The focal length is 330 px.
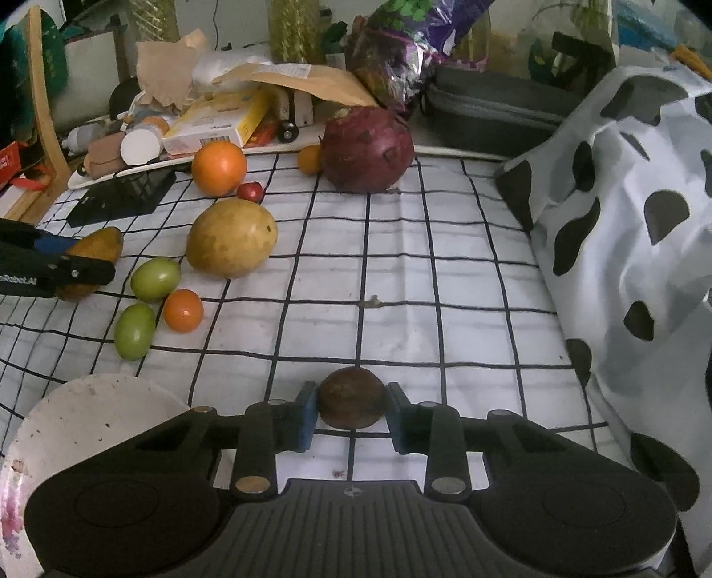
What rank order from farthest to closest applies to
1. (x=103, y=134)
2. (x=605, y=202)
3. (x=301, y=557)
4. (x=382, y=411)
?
(x=103, y=134) → (x=605, y=202) → (x=382, y=411) → (x=301, y=557)

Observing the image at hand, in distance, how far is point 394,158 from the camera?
0.768 ft

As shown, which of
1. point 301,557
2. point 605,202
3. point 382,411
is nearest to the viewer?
point 301,557

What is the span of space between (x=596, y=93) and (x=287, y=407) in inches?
12.64

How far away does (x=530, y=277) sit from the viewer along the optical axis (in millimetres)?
210

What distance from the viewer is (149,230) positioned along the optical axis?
26.2cm

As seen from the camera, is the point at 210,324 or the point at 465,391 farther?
the point at 210,324

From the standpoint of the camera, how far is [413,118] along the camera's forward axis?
0.323m

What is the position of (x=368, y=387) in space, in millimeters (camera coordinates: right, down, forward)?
(7, 33, 138)

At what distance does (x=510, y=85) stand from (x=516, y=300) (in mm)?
240

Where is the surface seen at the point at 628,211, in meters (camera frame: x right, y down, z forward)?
(0.184, -0.065, 0.157)

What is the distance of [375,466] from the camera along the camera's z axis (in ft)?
0.486

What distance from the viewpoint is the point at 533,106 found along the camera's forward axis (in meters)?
0.229

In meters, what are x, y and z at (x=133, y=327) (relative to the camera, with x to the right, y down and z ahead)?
(-0.136, 0.011, 0.177)

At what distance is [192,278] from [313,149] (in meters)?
0.159

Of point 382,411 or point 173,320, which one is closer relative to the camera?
point 382,411

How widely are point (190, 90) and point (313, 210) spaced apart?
30.0 cm

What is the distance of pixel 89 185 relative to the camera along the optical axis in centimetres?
32.6

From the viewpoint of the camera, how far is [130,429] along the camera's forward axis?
0.484 ft

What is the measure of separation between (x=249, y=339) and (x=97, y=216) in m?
0.268

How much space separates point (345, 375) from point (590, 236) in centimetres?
17.7

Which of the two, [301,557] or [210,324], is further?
[210,324]

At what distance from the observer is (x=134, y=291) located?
200mm
